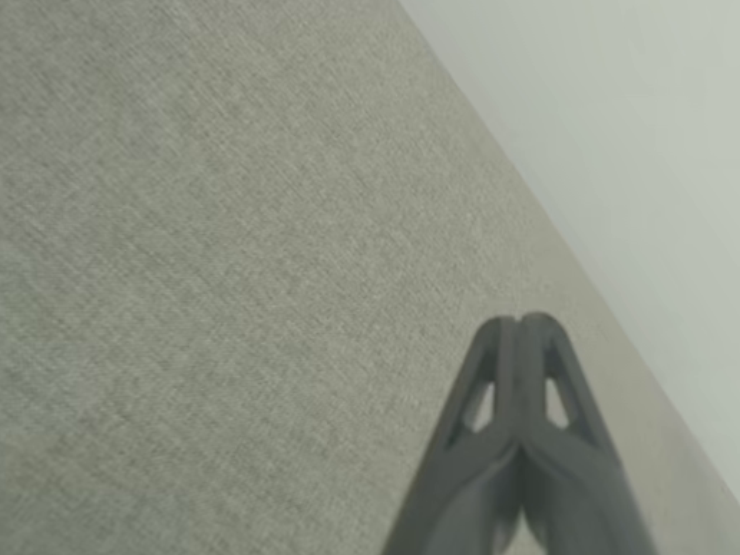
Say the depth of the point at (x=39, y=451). 17.3 centimetres.
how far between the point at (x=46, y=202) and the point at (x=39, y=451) 6.0 centimetres.
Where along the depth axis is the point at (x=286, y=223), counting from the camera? 25.3 centimetres.
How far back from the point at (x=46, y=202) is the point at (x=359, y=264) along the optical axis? 7.8 centimetres.
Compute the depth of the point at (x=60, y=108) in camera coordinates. 20.7 centimetres.
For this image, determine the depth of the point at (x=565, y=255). 43.5 centimetres.
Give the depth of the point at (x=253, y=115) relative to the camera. 26.2 centimetres.
